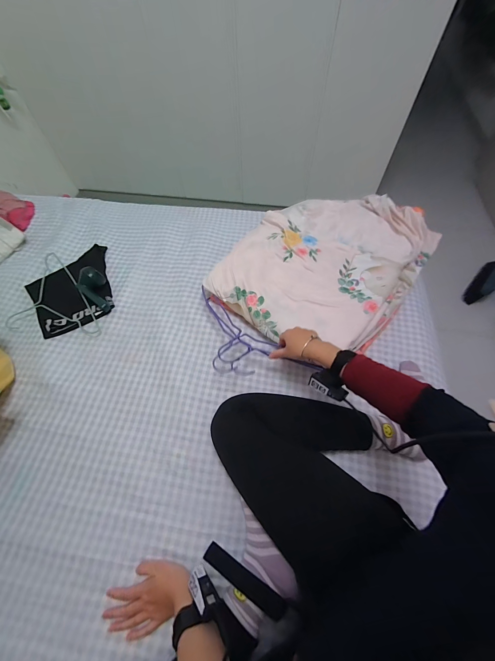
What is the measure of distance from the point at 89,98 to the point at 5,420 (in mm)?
1822

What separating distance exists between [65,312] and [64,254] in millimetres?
264

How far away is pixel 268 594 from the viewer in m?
0.461

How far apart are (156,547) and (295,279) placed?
0.681 meters

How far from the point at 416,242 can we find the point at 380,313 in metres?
0.327

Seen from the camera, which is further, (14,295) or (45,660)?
(14,295)

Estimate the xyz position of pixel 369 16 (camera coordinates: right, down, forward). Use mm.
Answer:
(513, -1324, 1115)

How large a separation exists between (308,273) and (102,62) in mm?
1735

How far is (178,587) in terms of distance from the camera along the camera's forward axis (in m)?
0.457

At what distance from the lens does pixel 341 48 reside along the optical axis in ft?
4.135

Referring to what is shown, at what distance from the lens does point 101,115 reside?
160.3cm

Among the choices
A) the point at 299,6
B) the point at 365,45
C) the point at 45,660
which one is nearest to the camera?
the point at 45,660

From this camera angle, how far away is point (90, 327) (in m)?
0.765

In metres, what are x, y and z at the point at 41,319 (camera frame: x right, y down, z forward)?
(-0.606, -0.033, 0.778)

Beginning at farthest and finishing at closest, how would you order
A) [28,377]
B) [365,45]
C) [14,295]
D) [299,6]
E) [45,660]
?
1. [365,45]
2. [299,6]
3. [14,295]
4. [28,377]
5. [45,660]

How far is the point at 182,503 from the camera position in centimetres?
54.8

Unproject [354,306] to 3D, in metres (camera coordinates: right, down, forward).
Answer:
(0.269, -0.061, 0.665)

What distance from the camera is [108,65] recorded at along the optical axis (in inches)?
56.60

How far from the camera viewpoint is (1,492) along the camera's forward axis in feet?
1.837

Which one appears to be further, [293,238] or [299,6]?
[299,6]

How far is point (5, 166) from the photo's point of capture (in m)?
1.351

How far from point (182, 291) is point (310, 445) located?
564 mm

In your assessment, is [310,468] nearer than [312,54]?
Yes
